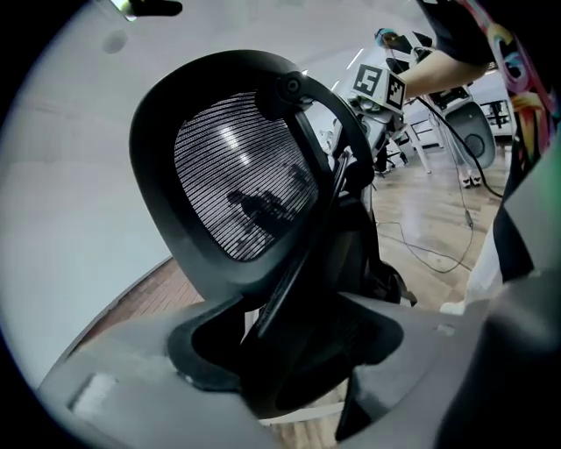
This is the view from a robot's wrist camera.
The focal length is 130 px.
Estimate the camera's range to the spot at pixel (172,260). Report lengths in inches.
46.4 inches

